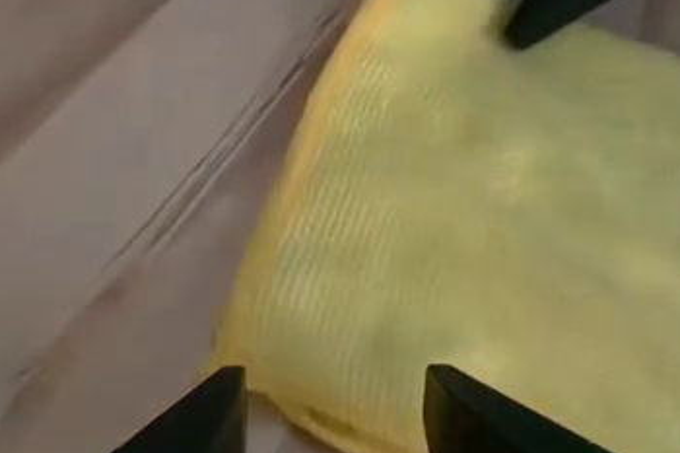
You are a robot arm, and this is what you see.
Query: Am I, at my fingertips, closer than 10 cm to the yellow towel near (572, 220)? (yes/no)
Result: Yes
